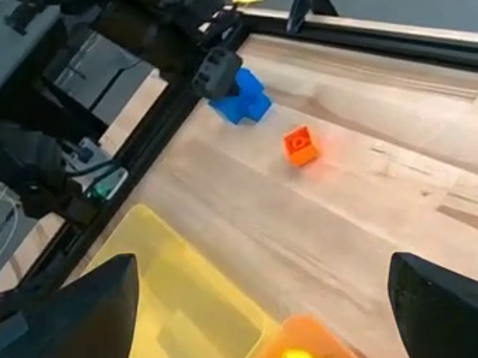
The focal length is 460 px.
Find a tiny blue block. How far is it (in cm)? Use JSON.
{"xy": [249, 105], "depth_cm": 58.1}
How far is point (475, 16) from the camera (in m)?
1.493
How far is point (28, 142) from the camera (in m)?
0.580
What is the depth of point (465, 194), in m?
0.384
